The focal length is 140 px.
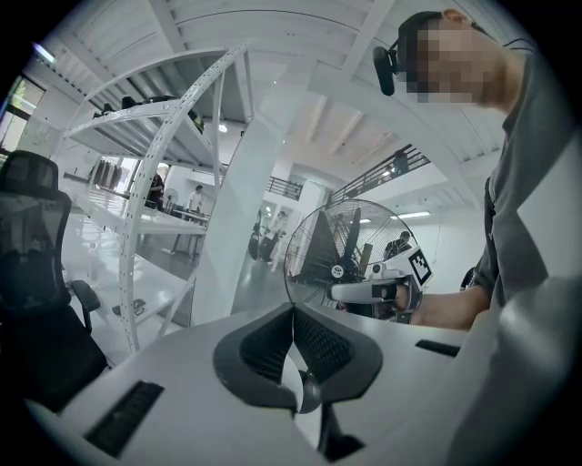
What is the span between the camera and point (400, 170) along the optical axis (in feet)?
8.36

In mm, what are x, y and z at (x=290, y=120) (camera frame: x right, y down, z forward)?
(-2, -792, 808)

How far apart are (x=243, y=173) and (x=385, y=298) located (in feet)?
2.77

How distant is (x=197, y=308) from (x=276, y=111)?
4.634 feet

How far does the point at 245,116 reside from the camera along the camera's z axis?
79.9cm

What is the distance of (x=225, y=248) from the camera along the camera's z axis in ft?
2.43

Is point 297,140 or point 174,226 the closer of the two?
point 174,226

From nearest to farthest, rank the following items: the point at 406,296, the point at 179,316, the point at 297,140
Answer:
the point at 406,296 < the point at 179,316 < the point at 297,140

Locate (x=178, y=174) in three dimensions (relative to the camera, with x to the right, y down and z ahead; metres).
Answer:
(-4.585, -2.405, 4.446)

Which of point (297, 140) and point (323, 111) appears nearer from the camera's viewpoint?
point (323, 111)

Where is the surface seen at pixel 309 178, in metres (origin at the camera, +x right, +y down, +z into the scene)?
(0.782, -2.266, 5.486)

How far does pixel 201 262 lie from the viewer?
71.4 centimetres

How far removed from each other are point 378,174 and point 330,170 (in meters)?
2.50

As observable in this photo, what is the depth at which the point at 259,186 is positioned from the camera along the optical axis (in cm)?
79.7

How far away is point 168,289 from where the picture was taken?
2.133ft

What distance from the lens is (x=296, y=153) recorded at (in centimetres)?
526.8

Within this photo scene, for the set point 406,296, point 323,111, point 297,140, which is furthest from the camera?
point 297,140

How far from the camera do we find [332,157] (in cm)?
531.3

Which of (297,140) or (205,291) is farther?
(297,140)

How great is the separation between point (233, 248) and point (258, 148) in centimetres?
62.6

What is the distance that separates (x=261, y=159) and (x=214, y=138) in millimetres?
297

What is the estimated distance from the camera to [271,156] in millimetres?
794

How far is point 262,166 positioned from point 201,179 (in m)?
5.40
